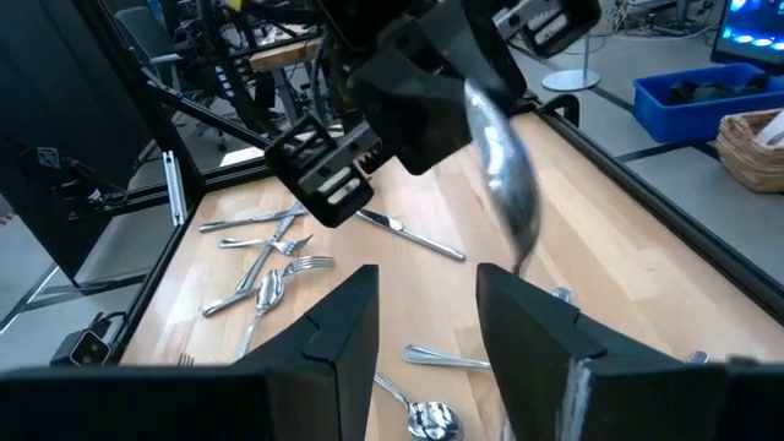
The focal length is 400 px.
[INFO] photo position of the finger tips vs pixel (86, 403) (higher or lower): higher
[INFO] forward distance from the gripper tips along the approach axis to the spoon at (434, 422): 16.2cm
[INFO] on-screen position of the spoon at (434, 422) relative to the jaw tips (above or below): below
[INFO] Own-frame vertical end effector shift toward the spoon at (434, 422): down
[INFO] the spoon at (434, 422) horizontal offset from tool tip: 2.7cm to the right
